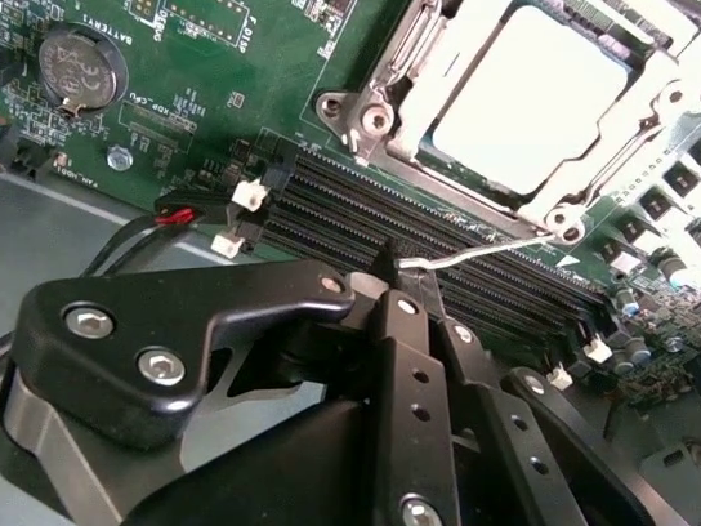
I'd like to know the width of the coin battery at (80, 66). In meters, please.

0.023 m

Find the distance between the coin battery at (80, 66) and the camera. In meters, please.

0.136 m

